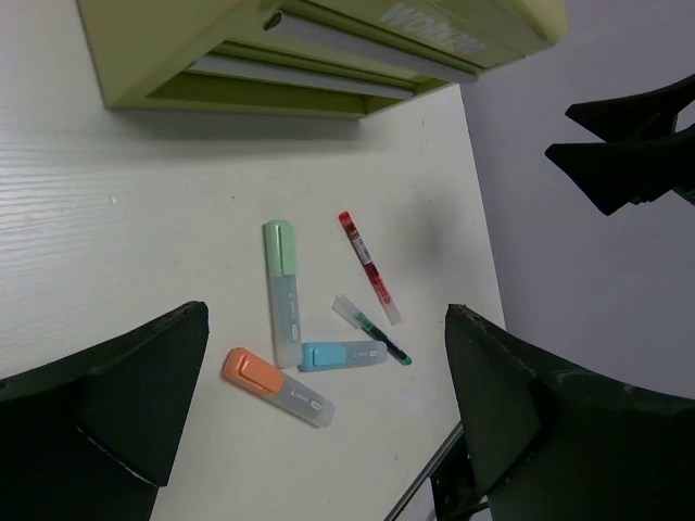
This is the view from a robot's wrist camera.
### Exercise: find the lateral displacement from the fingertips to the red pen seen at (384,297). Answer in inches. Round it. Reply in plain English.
The sideways correction needed to align the end effector with the red pen seen at (384,297) is 2 in right.

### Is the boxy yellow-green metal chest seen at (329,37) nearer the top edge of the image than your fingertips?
Yes.

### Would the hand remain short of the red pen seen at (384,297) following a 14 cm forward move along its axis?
yes

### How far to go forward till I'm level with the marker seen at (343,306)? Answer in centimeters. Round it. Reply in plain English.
Along where the gripper points, the separation between its tips and the marker seen at (343,306) is 15 cm.

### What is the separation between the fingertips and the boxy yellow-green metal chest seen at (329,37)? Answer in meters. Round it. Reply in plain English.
Distance from the claw tips to the boxy yellow-green metal chest seen at (329,37) is estimated at 0.15 m.

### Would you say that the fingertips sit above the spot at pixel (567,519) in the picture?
Yes.

